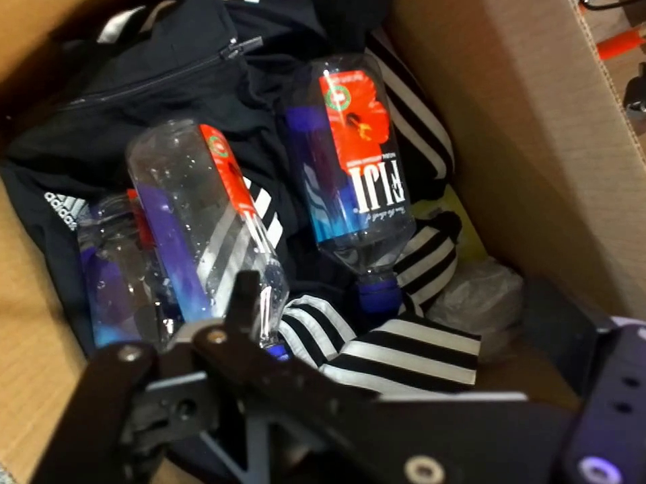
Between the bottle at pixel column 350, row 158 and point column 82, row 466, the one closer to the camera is point column 82, row 466.
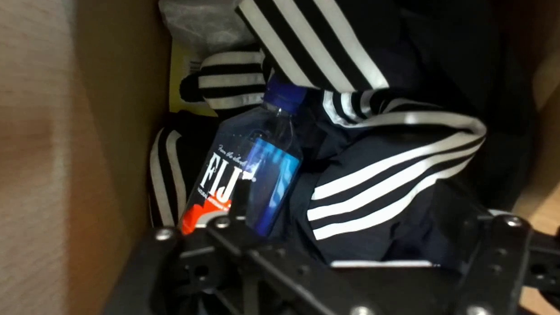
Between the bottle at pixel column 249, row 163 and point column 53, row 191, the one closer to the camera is point column 53, row 191.
